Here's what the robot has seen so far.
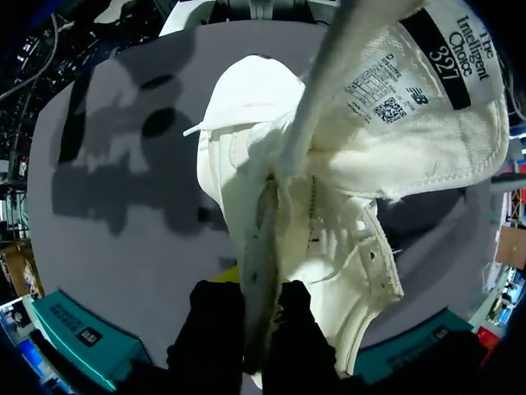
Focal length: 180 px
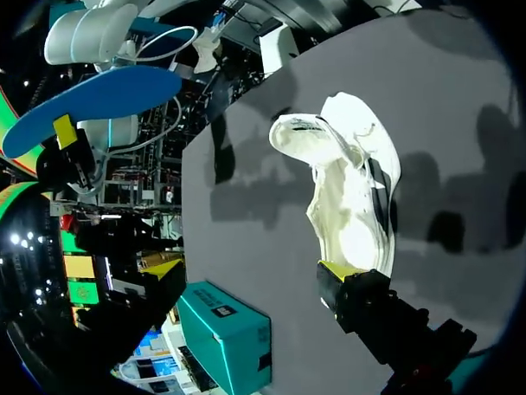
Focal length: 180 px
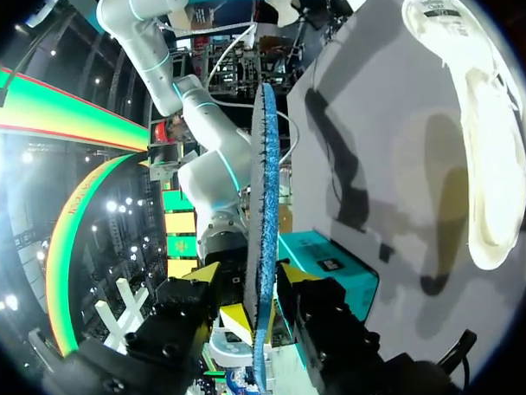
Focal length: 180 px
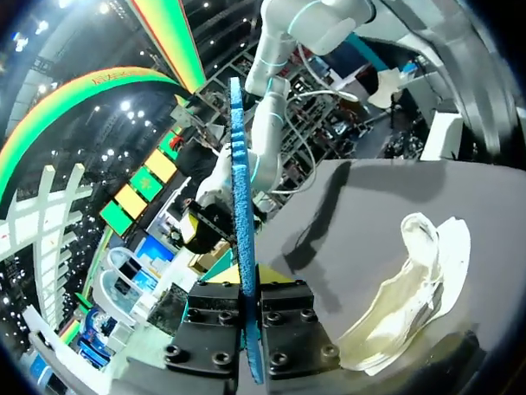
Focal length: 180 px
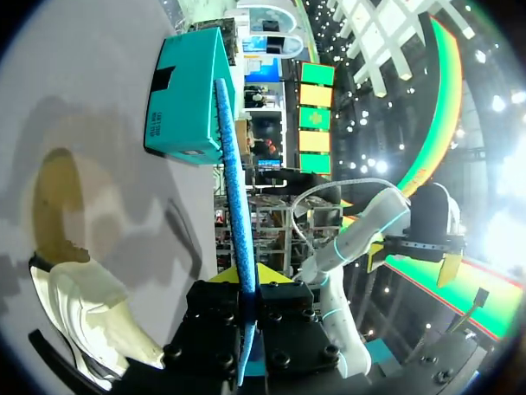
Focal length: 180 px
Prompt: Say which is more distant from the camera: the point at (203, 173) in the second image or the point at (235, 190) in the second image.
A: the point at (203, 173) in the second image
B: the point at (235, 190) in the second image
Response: A

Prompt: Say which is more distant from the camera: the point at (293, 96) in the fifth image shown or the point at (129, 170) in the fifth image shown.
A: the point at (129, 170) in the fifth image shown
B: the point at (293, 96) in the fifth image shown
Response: B

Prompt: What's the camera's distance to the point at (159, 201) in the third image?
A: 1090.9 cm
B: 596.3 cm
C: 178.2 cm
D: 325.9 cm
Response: B

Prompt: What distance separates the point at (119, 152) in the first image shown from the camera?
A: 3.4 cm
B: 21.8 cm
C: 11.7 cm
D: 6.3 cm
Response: B

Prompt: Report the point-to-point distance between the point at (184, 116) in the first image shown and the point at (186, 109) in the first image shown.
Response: 1.1 cm.

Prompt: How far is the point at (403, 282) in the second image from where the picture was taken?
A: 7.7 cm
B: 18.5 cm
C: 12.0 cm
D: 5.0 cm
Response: B

